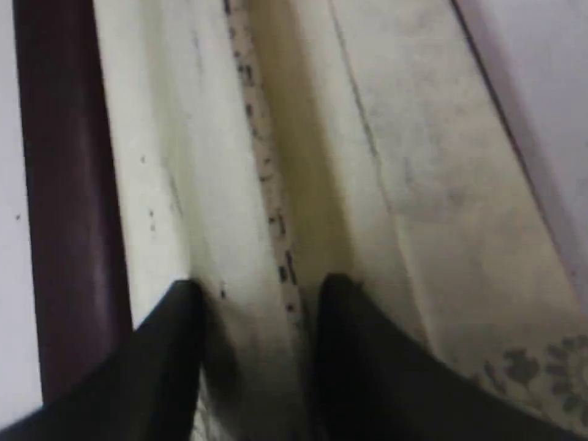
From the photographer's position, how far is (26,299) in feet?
0.473

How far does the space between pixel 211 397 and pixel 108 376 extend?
0.157 ft

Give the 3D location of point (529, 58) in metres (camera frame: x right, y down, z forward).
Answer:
(0.046, -0.032, 0.111)

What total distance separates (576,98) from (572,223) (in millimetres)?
24

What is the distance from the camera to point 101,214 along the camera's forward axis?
0.457 ft

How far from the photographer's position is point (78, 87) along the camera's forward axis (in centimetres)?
14.1

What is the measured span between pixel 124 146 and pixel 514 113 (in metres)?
0.091

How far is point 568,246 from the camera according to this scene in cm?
11.3

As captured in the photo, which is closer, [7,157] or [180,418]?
[180,418]

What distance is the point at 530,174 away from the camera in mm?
114

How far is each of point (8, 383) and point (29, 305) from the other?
0.023 meters

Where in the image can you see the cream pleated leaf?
(416,183)

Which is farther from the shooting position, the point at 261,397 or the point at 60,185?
the point at 60,185

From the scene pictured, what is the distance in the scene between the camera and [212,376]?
0.120 metres

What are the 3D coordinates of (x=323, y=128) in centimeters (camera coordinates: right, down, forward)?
(0.7, -2.2, 13.1)

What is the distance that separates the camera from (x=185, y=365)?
0.300 feet

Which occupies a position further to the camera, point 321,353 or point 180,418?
point 321,353

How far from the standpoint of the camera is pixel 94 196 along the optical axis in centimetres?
14.0
